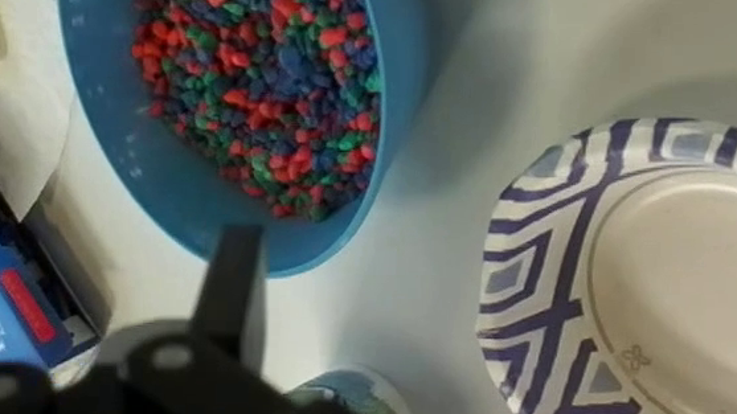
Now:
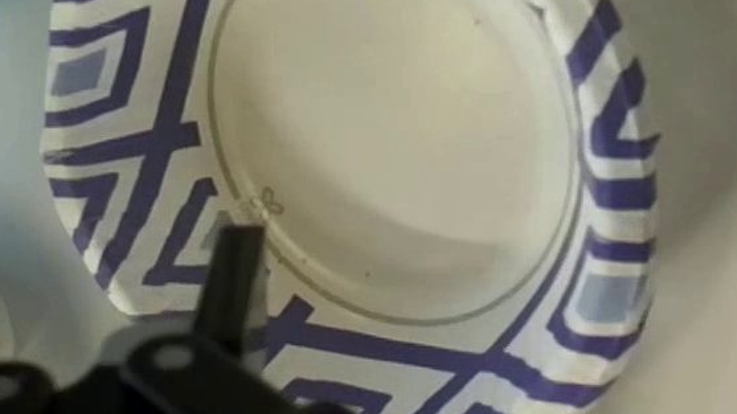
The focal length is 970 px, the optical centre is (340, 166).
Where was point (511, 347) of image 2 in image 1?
out of view
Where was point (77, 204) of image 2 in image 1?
[503, 365]
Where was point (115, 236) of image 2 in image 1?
[531, 386]
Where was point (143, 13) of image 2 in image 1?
[547, 234]
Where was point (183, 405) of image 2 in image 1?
on the gripper
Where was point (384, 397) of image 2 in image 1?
out of view
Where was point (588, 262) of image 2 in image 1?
out of view
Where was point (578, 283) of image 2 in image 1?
out of view
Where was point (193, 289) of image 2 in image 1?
out of view
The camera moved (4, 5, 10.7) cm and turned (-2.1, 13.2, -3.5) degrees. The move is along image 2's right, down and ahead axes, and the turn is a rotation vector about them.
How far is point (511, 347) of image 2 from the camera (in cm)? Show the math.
In image 1: out of view, so can't triangulate
Depth ≈ 21.6 cm
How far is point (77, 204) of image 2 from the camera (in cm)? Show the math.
In image 1: (503, 365)
Lens distortion: small
Without the rotation = (503, 365) rotated by (2.1, -13.2, 3.5) degrees = (267, 329)
Shift in x = 267 − 77 = 190 px
Pixels from centre = 267 − 340 = -73 px
Depth = (focal length × move right − pixels from centre × move ahead) ÷ shift = (970 × 4 − (-73) × 10.7) ÷ 190 = (3880 − (-781.1)) ÷ 190 = 4661.1 ÷ 190 = 24.5 cm
